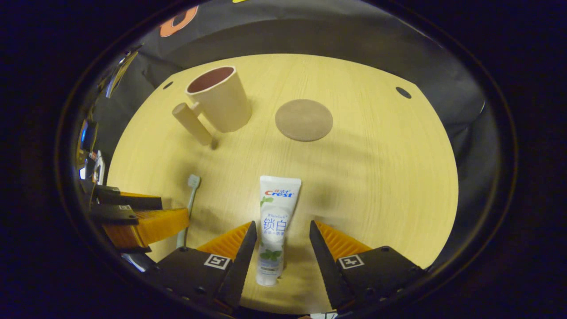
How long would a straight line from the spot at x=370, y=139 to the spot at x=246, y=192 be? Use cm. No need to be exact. 22 cm
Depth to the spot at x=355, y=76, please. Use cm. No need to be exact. 26 cm
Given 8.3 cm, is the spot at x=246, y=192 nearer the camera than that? Nope
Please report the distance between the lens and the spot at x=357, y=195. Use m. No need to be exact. 0.18 m
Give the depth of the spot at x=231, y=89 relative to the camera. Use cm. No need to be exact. 15 cm
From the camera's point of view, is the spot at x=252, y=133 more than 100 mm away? Yep
